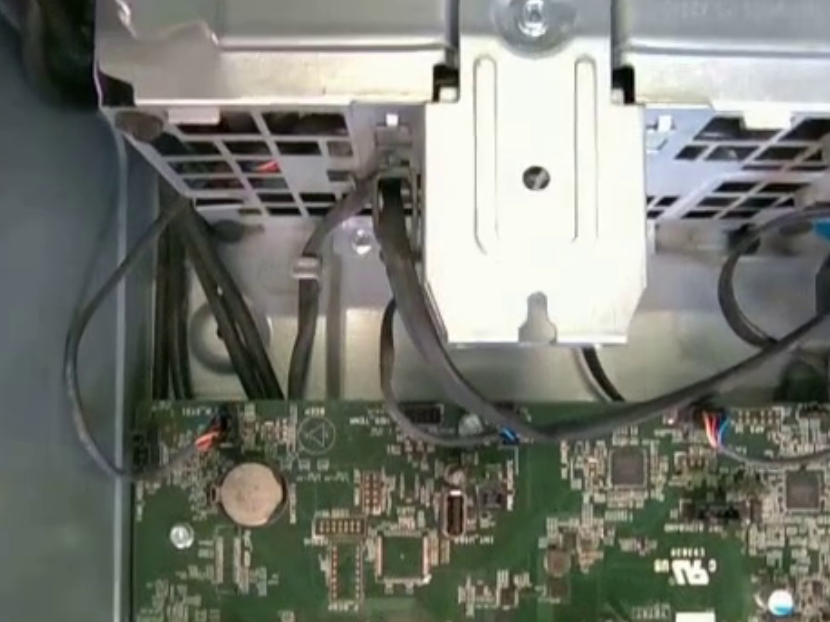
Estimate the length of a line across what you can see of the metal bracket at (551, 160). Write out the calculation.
Real span: about 4.8 cm
Edges: (424, 160), (644, 160)
Apparent span = 644 - 424 = 220 px
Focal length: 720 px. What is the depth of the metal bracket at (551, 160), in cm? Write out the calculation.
Distance = focal length * real span / apparent span = 720 * 4.8 / 220 = 15.7 cm
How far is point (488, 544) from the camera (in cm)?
23.7
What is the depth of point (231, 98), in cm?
15.9
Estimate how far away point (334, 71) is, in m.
0.159
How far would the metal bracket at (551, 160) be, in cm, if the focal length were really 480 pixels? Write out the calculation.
Distance = focal length * real span / apparent span = 480 * 4.8 / 220 = 10.5 cm
